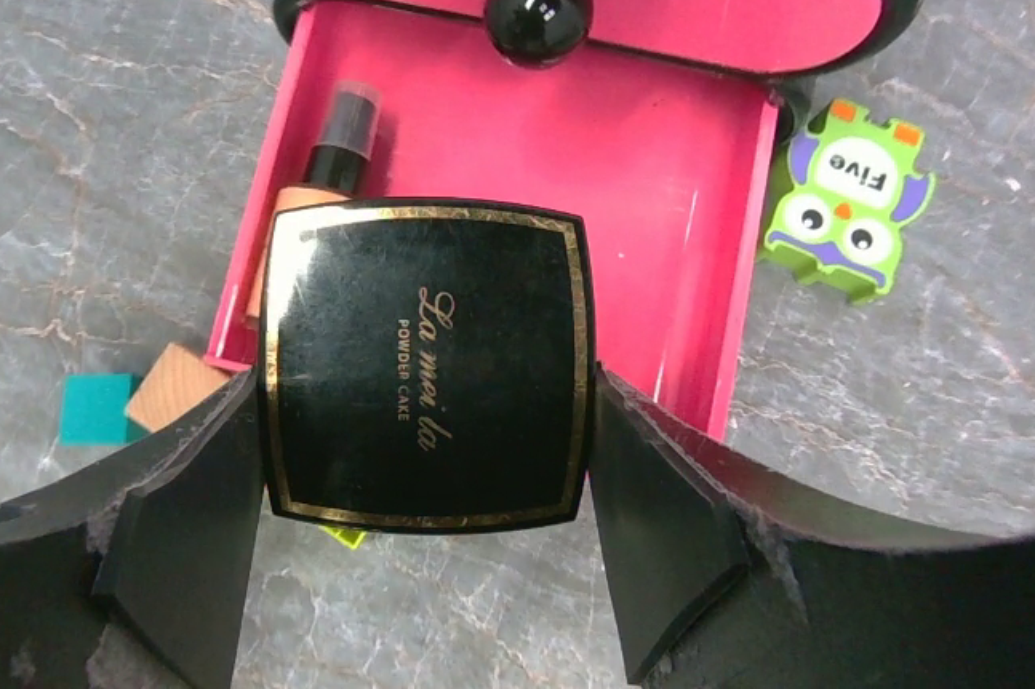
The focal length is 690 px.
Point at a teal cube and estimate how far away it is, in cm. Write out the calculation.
Location: (93, 424)
Edges: (102, 374), (102, 445)
Size in the image = 445 − 374 = 71 px
True size ≈ 2.5 cm
Distance from the camera = focal length × true size ÷ size in the image = 690 × 2.5 ÷ 71 = 24.3 cm
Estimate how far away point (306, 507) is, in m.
0.14
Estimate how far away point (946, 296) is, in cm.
26.6
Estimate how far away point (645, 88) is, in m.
0.27
